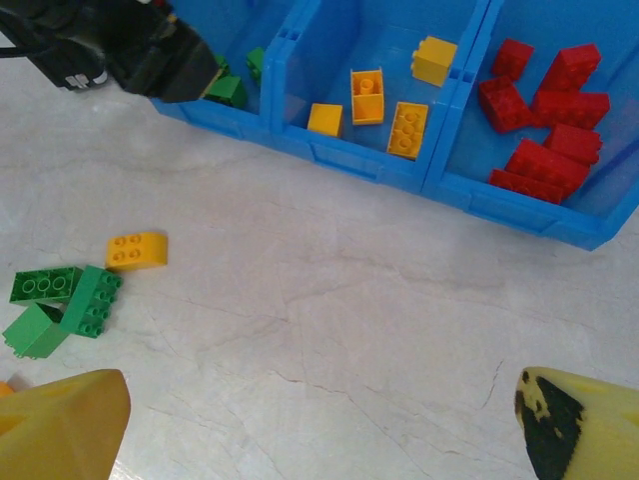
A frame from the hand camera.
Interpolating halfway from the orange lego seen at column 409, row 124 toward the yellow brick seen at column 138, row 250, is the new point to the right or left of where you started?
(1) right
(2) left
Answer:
2
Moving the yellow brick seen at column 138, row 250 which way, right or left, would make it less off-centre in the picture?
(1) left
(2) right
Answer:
2
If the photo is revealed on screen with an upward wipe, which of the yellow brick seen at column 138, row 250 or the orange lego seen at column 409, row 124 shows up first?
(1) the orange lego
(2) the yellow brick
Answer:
2
